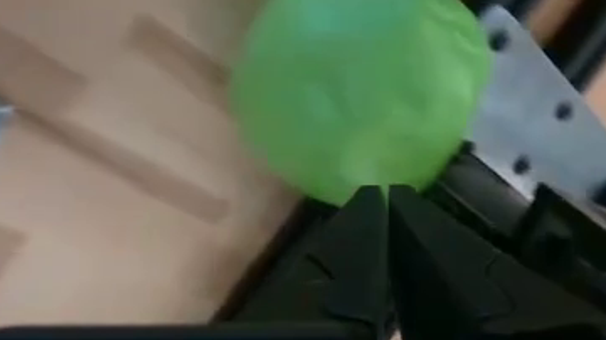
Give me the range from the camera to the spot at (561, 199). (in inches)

Maybe 5.5 inches.

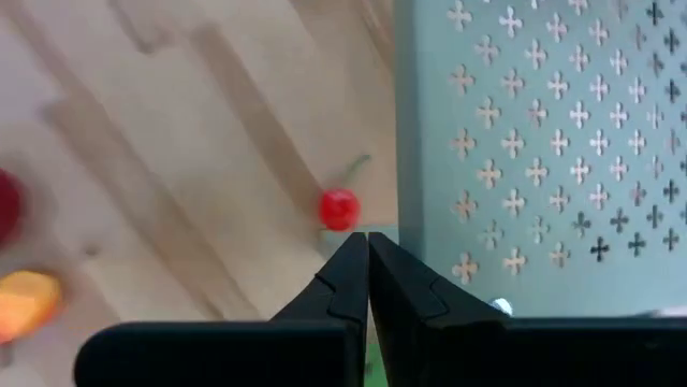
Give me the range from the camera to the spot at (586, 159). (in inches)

Maybe 4.5 inches.

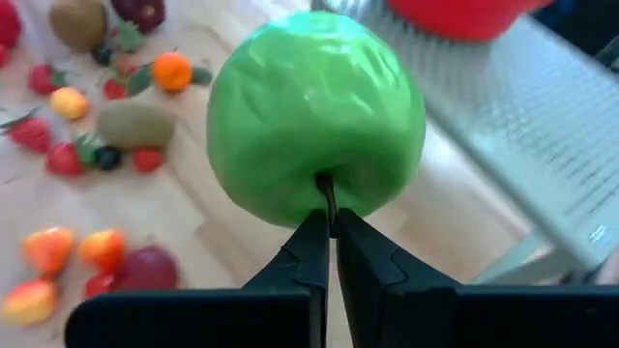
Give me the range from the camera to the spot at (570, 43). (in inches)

Maybe 80.8 inches.

